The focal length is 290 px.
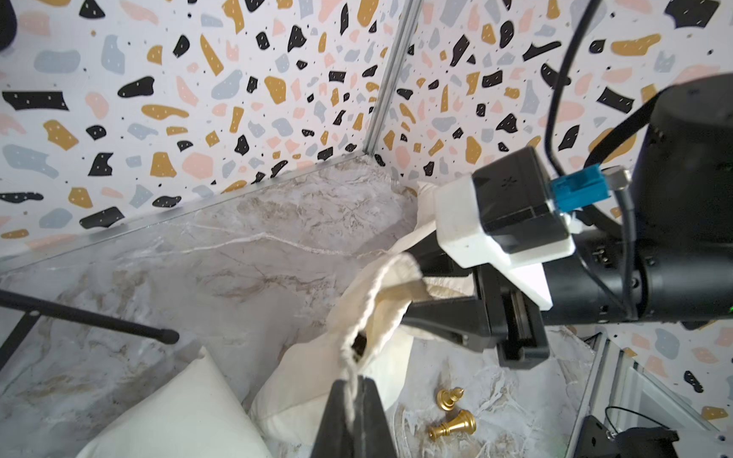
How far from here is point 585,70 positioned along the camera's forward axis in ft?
1.728

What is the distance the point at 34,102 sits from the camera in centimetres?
32.8

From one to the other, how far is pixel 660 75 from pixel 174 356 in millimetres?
821

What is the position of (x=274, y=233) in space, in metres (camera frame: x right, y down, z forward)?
(-0.183, 0.009, 0.555)

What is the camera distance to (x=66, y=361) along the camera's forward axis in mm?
334

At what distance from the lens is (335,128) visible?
744 mm

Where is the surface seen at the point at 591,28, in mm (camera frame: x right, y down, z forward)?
(378, -317, 502)

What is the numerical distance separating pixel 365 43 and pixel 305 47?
0.163m

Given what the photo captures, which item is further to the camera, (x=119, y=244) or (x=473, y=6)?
(x=473, y=6)

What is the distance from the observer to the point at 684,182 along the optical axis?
0.139 m

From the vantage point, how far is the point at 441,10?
641 millimetres

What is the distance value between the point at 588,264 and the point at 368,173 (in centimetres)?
63.5

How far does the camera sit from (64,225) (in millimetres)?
426

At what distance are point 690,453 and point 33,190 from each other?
0.877 meters

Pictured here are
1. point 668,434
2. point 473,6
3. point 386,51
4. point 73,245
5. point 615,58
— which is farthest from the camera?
point 386,51

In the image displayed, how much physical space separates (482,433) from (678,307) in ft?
1.192

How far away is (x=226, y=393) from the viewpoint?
12.29 inches

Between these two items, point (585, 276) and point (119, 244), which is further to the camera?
point (119, 244)

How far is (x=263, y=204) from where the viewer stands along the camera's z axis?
59.4cm

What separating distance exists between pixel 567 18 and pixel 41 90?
2.577ft

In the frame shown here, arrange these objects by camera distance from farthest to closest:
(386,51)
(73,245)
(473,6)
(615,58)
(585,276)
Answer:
(386,51), (473,6), (615,58), (73,245), (585,276)

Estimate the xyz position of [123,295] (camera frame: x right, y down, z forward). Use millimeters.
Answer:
(-356, 91, 401)

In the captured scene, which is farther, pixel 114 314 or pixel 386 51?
pixel 386 51
